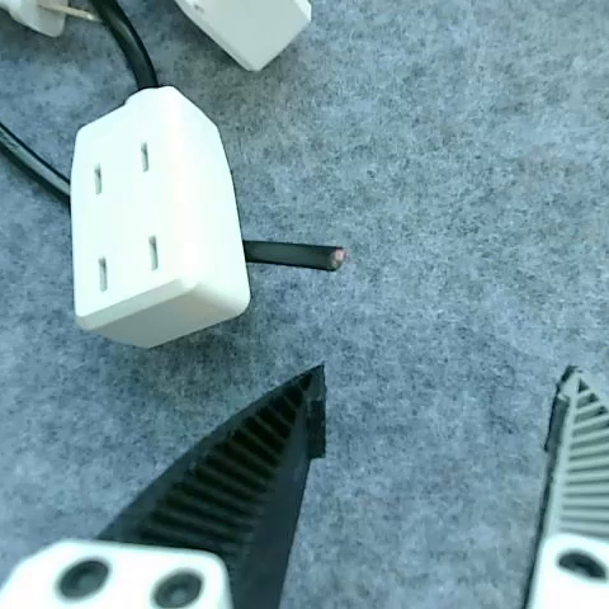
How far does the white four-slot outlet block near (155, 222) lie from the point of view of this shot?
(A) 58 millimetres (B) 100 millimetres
B

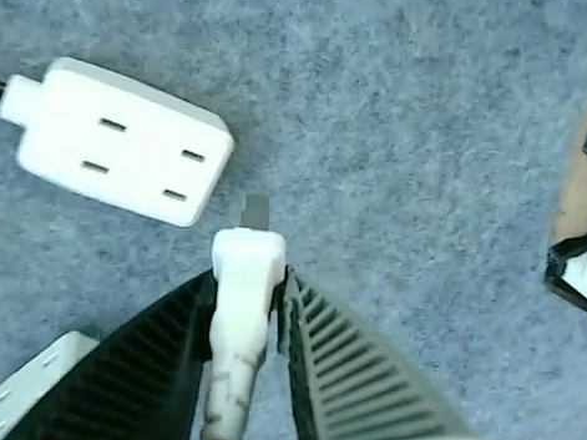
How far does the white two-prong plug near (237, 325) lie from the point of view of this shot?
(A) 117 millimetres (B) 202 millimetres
A

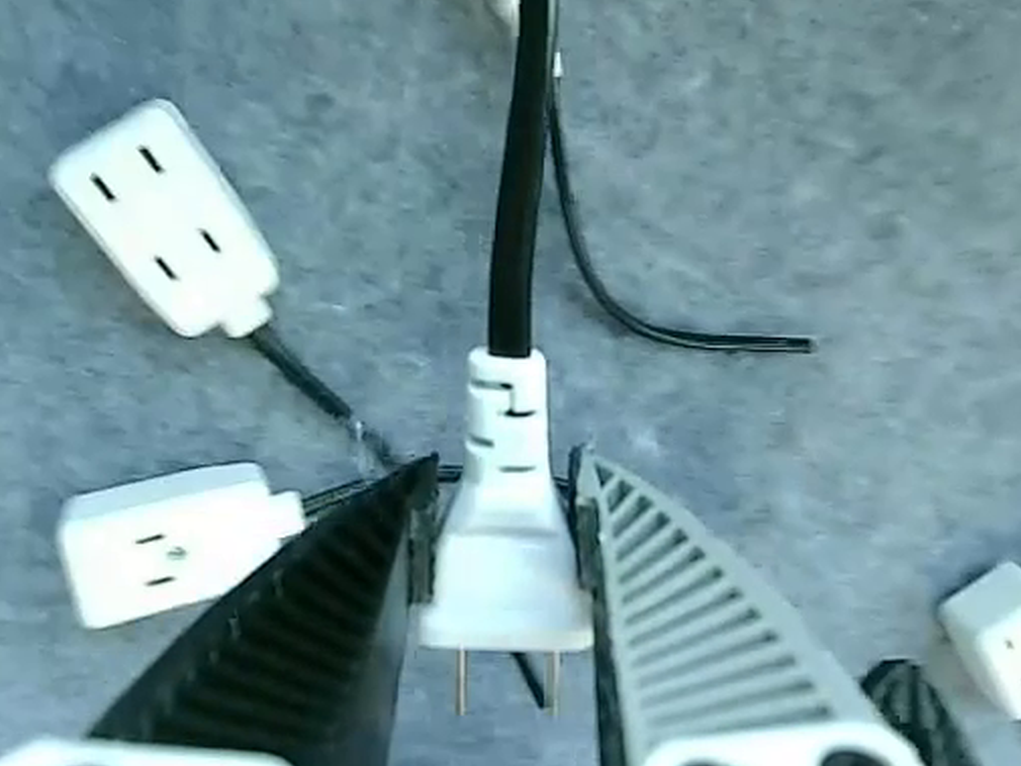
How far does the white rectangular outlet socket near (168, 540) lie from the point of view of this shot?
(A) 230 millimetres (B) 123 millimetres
A

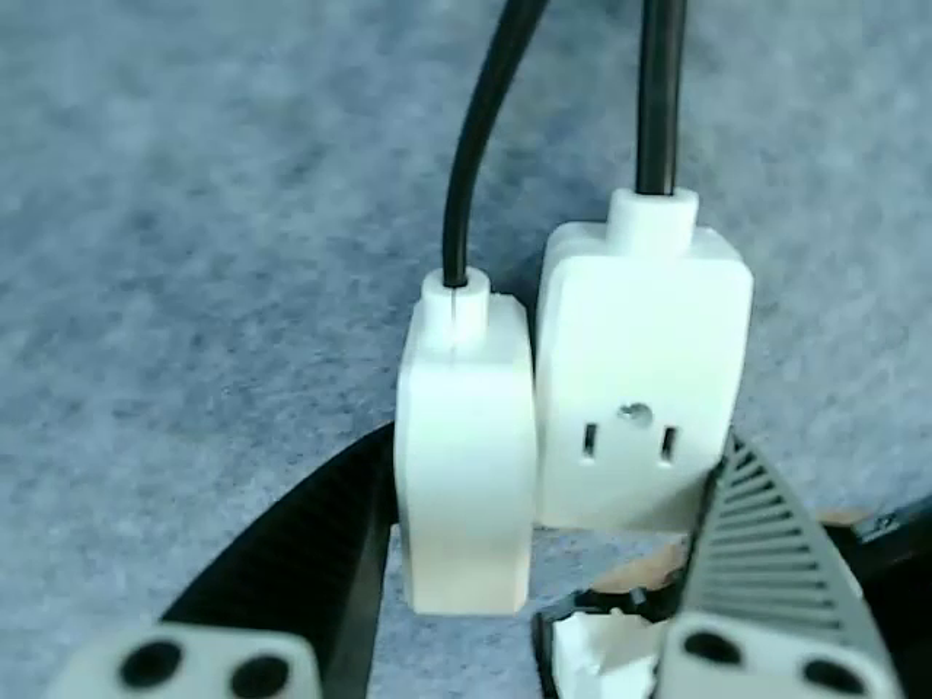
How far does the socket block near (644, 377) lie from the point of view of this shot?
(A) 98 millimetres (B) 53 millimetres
A

